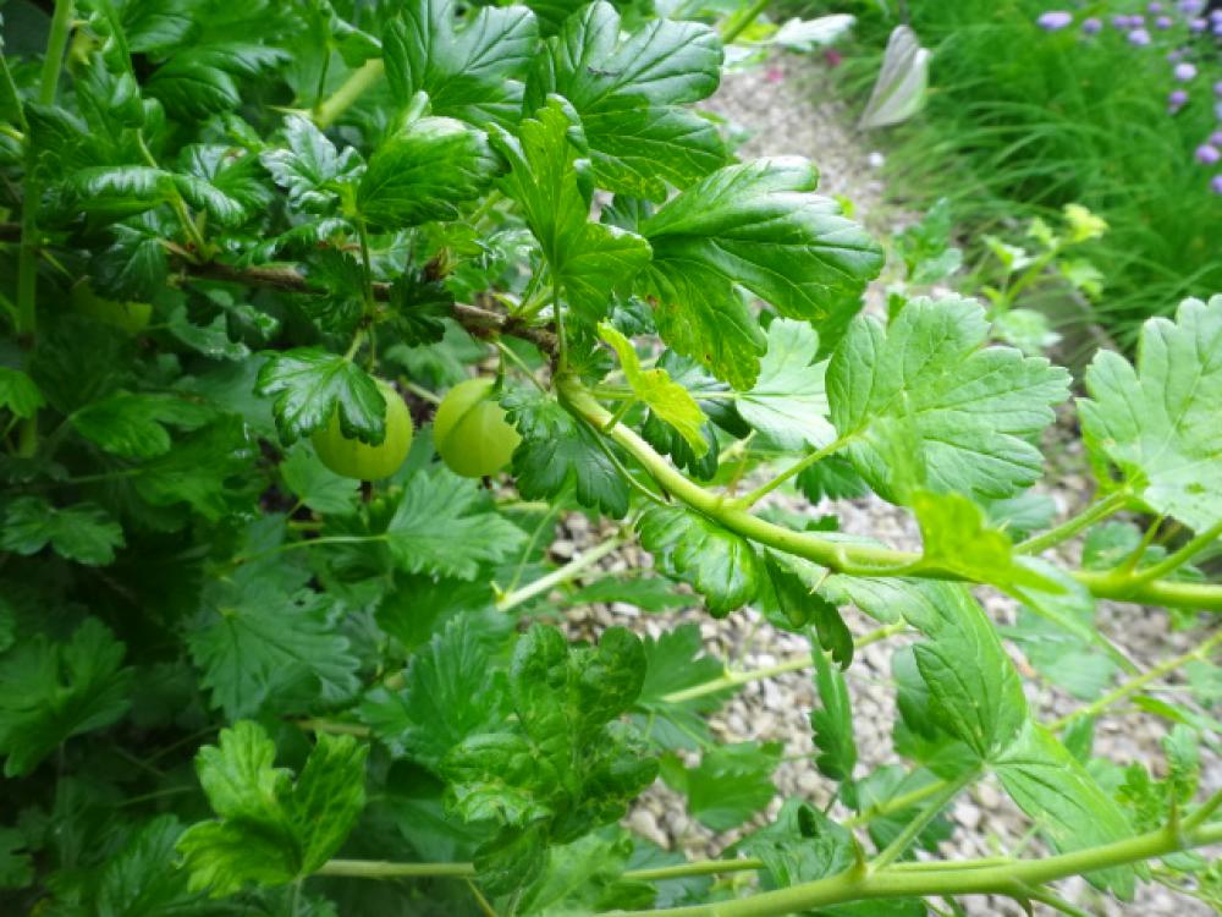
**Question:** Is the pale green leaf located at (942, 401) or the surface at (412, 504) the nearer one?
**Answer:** It looks like the pale green leaf located at (942, 401) is nearer.

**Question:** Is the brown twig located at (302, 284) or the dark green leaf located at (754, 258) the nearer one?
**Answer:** It looks like the dark green leaf is nearer.

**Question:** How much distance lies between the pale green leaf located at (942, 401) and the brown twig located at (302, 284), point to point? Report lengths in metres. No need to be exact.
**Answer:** I get 0.14 m.

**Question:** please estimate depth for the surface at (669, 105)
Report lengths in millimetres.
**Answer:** 256 mm or so.

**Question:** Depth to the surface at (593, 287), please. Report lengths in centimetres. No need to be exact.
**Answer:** 24 cm, roughly.

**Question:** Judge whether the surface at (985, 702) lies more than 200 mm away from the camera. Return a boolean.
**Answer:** true

